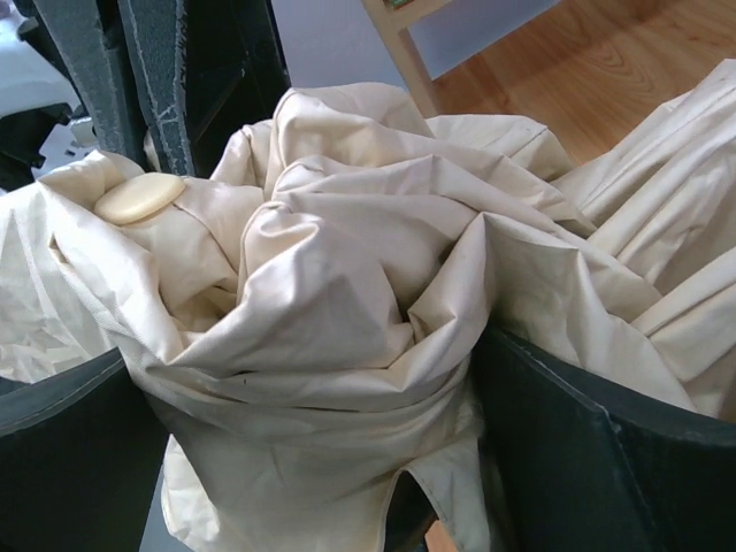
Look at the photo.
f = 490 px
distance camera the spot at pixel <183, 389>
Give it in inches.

~3.8 in.

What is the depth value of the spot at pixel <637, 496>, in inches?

~2.8 in.

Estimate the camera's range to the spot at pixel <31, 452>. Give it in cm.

~6.8 cm.

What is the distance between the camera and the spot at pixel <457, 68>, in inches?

~26.9 in.

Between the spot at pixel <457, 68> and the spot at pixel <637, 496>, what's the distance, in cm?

~69.3 cm.

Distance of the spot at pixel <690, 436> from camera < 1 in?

No.

